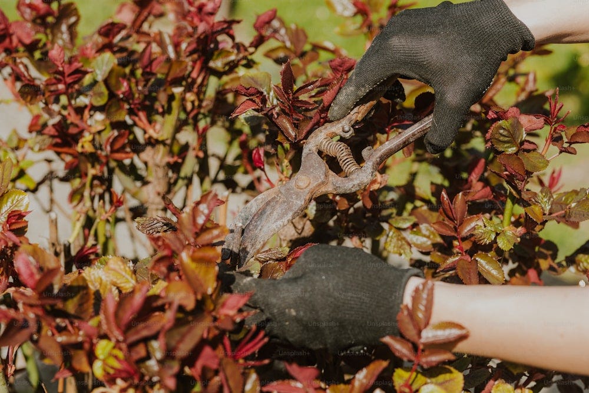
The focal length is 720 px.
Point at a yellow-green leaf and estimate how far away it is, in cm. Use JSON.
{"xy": [119, 274], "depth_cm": 50.4}
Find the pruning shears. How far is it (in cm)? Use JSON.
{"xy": [312, 181], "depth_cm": 58.9}
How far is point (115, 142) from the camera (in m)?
0.70
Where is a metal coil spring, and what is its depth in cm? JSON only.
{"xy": [340, 154], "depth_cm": 58.7}
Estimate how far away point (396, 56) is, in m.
0.63
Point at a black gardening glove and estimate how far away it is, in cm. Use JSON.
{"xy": [330, 299], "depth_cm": 50.4}
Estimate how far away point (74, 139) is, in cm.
71.3
